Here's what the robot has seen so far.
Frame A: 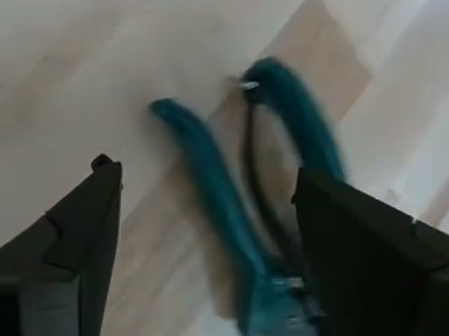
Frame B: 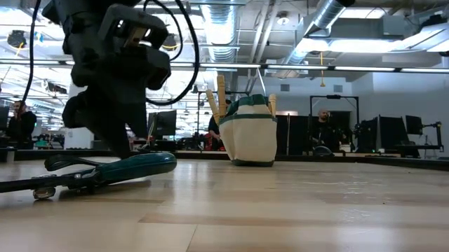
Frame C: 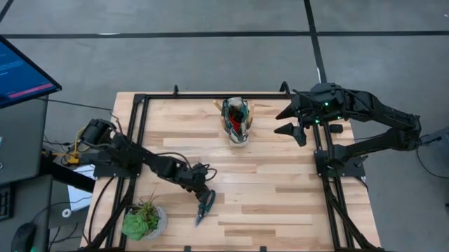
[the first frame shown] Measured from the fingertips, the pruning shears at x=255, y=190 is 5 cm away.
